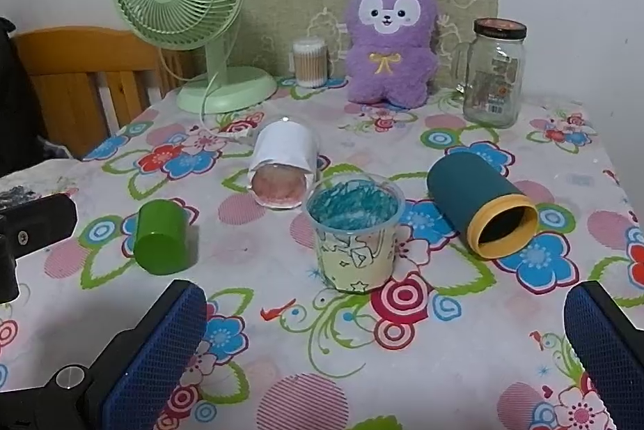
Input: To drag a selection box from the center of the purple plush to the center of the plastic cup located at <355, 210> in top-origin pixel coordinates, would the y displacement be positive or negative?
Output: positive
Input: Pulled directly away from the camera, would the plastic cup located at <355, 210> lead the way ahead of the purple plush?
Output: no
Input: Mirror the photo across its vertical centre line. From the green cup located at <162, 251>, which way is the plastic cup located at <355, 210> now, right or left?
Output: left
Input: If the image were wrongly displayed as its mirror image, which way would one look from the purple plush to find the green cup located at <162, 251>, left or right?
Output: right
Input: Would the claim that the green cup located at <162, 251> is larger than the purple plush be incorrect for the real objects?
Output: yes
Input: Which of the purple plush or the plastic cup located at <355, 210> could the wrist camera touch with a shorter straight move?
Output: the plastic cup
